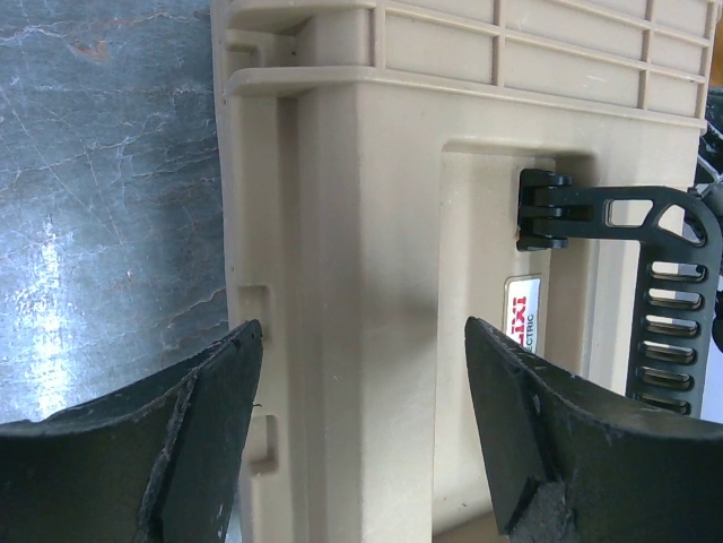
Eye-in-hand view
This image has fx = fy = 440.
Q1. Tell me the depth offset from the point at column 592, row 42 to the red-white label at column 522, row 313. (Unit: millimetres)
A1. 30

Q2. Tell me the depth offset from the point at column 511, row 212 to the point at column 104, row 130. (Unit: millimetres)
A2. 91

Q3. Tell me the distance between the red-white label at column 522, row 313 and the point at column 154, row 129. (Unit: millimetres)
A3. 259

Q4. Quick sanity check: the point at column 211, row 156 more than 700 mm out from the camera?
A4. no

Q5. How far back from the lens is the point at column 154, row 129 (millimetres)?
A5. 294

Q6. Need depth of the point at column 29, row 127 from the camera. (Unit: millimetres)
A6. 263

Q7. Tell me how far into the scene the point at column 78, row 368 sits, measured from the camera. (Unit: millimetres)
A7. 293

